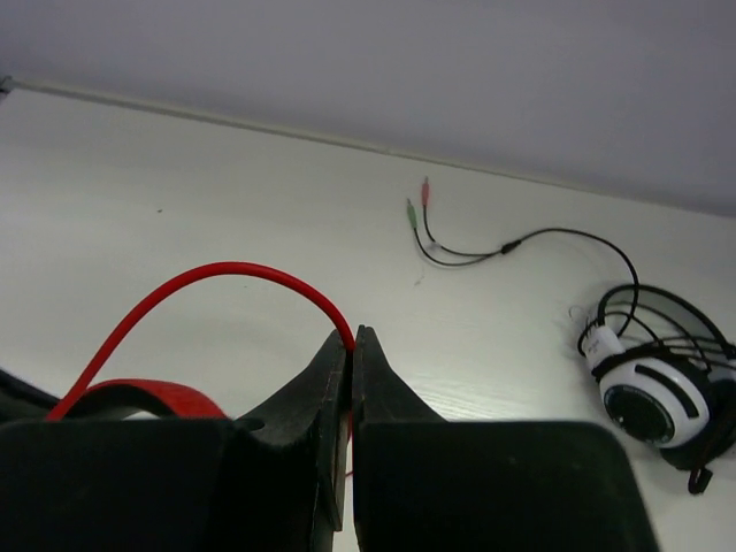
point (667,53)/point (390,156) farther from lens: point (390,156)
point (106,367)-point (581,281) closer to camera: point (106,367)
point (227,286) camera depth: 21.2 inches
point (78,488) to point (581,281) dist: 23.7 inches
